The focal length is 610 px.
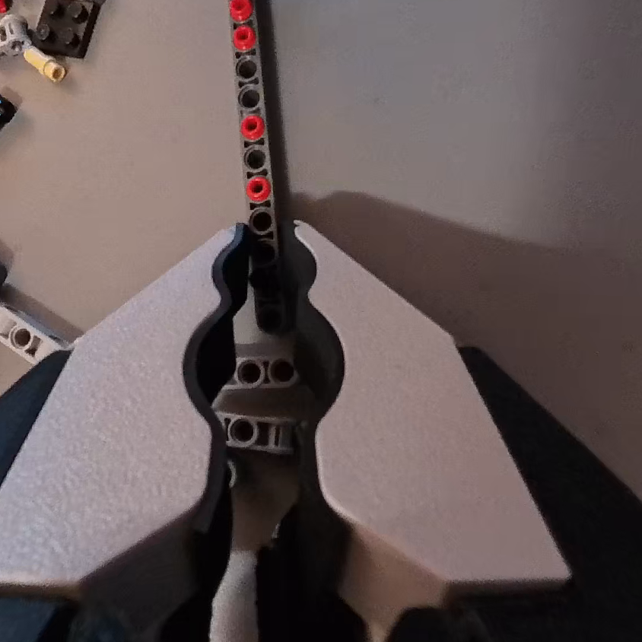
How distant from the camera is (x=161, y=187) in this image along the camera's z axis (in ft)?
0.525

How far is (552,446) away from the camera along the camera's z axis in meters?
0.082

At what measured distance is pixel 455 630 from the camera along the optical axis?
0.208 ft

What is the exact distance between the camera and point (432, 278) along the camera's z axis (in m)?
0.148

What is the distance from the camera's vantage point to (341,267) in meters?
0.114

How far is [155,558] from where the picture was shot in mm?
67

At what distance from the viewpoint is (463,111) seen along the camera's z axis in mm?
151

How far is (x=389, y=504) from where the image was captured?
0.073m
